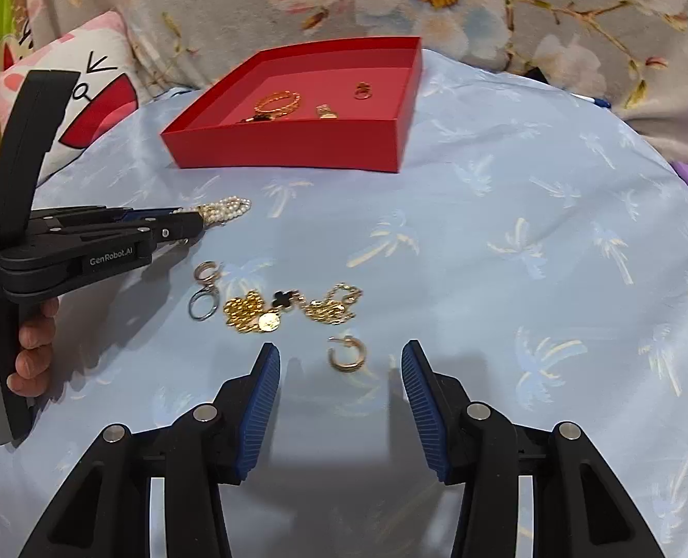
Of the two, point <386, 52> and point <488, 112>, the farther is point <386, 52>.
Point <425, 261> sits 19 centimeters from the camera.
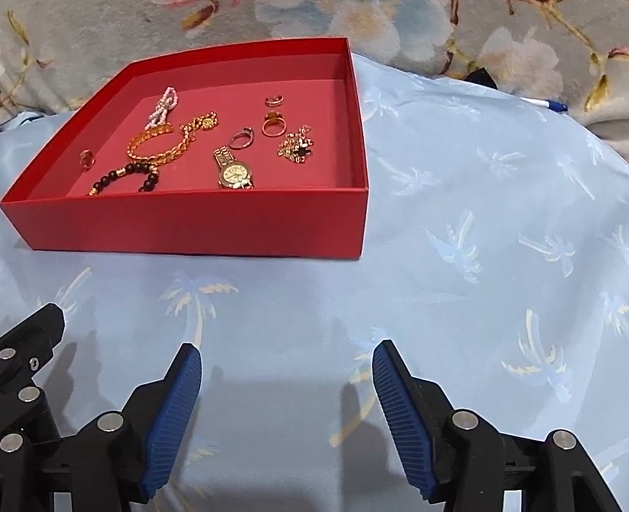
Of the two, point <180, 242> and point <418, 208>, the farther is point <418, 208>.
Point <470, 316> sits 17 centimeters from the camera.
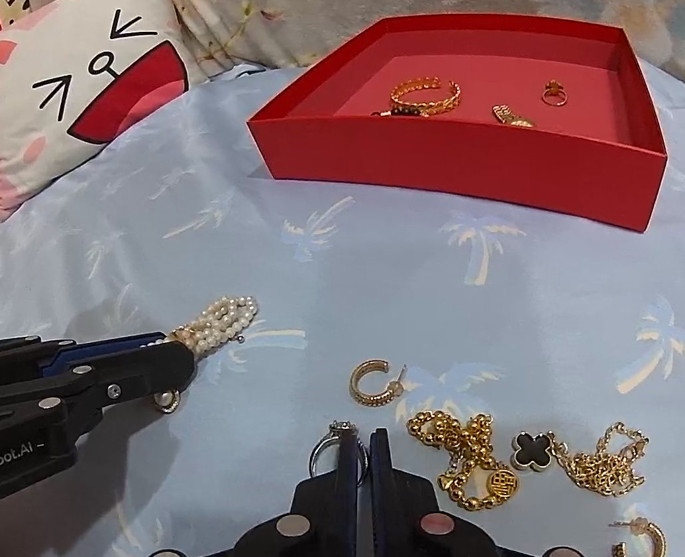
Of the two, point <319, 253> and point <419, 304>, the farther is point <319, 253>.
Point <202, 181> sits 31 centimeters from the camera.
